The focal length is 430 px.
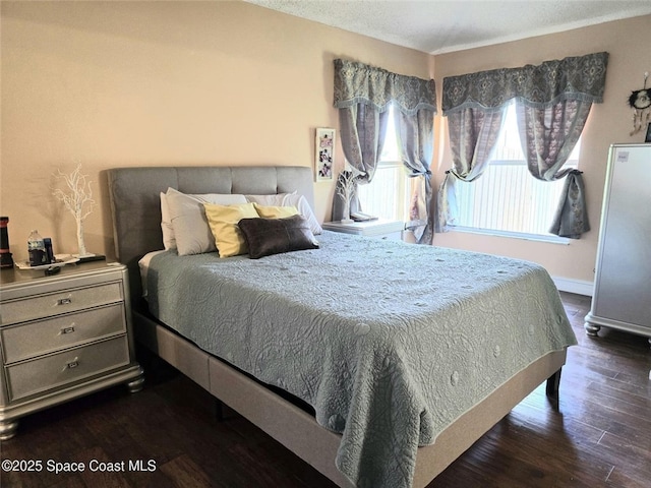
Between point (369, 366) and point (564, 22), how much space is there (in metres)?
4.04

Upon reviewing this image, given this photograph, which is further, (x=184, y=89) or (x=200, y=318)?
(x=184, y=89)

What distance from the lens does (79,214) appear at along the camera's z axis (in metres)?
2.57

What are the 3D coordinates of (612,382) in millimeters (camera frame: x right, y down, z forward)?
(1746, 844, 2611)

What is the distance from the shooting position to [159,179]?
2877mm

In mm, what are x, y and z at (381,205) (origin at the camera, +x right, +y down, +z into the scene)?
(641, -433, 4879)

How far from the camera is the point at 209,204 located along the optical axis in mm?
2824

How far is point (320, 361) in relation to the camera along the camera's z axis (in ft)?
5.18

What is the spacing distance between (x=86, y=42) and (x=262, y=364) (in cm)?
221

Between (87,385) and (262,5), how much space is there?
2948 mm

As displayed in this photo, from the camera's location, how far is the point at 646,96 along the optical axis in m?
3.65

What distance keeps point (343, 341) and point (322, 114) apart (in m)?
2.93

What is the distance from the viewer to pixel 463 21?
153 inches

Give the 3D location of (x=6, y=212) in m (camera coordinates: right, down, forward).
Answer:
(-1.78, -0.17, 2.40)

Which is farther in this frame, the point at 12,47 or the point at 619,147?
the point at 619,147

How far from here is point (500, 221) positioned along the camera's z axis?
481cm

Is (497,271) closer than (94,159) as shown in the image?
Yes

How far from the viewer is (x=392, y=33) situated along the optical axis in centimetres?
424

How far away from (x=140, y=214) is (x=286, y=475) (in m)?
1.86

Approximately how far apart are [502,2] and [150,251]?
130 inches

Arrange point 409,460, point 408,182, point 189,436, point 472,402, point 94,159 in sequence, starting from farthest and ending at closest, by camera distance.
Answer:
1. point 408,182
2. point 94,159
3. point 189,436
4. point 472,402
5. point 409,460

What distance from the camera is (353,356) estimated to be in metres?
1.47

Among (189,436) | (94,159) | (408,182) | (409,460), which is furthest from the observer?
(408,182)
